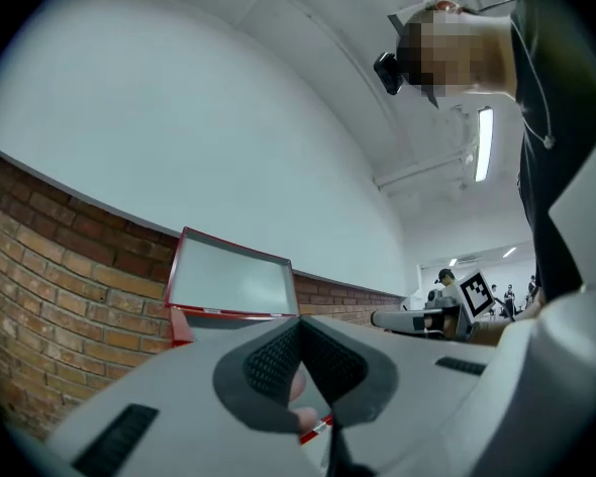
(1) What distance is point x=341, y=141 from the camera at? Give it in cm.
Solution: 129.5 centimeters
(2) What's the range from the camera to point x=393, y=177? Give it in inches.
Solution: 67.4 inches
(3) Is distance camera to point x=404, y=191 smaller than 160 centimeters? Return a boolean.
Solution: false
